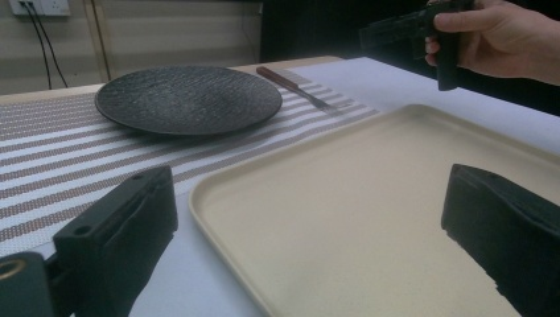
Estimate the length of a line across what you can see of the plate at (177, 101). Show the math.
Real span ≈ 20.4 cm
Opposite edges: (95, 101), (281, 101)
Span in the image = 281 - 95 = 186 px
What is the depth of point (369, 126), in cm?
35.9
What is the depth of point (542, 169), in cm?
31.9
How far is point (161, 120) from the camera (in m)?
0.304
